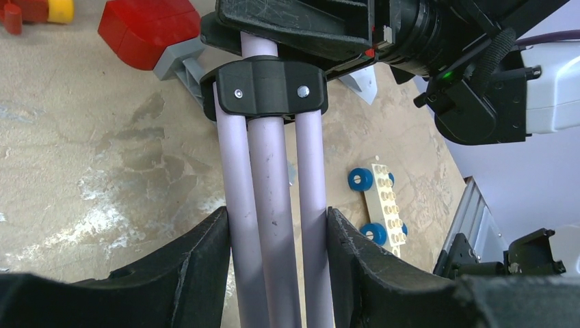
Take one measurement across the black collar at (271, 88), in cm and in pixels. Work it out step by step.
Actual size ≈ 6.0 cm
Opposite edges: (200, 86), (326, 91)
Apparent size = √((326 − 200)² + (91 − 86)²) = 126 px
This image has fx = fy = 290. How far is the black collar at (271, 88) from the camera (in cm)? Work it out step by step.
Depth = focal length × actual size ÷ apparent size = 290 × 6.0 ÷ 126 = 13.8 cm
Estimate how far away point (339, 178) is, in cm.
33.9
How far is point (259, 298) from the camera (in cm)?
13.6
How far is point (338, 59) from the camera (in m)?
0.17
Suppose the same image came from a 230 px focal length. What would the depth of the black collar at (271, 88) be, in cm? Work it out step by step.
Depth = focal length × actual size ÷ apparent size = 230 × 6.0 ÷ 126 = 11.0 cm
